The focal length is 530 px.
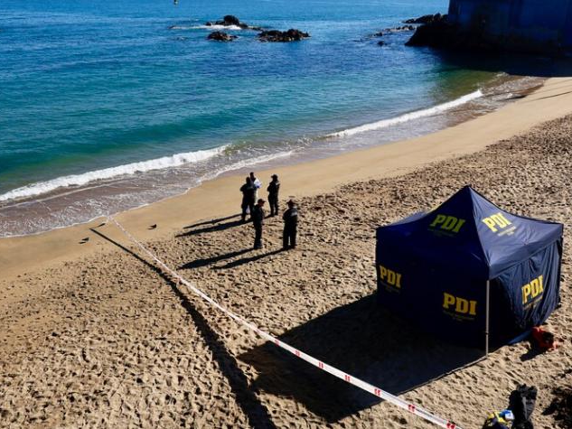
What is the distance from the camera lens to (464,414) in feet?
25.7

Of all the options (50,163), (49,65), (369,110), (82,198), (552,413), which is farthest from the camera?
(49,65)

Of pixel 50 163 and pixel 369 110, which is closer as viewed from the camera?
pixel 50 163

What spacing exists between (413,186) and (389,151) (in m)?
6.19

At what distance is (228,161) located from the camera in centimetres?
2307

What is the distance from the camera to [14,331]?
10464mm

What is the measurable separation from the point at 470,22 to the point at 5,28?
55546 mm

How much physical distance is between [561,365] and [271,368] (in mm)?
4619

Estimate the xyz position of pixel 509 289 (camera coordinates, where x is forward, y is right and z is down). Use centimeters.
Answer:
(869, 355, 120)

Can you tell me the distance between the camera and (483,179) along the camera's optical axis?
18.2 meters

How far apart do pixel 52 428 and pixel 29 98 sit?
29067 millimetres

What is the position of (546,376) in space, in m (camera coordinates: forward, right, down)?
(8.47, 4.03, 2.51)

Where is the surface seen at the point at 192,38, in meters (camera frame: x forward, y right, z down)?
(62.86, -11.19, -20.96)

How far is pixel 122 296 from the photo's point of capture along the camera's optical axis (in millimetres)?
11544

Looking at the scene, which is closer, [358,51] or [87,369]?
[87,369]

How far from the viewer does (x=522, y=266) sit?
8845 mm

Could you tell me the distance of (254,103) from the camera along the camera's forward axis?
32724 mm

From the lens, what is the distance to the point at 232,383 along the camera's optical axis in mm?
8522

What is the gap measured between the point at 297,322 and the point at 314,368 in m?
1.37

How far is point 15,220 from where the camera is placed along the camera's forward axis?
663 inches

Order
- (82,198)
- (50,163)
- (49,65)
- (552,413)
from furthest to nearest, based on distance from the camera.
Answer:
(49,65)
(50,163)
(82,198)
(552,413)

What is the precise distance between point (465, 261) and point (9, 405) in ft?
24.9

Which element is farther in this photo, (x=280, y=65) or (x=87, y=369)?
(x=280, y=65)
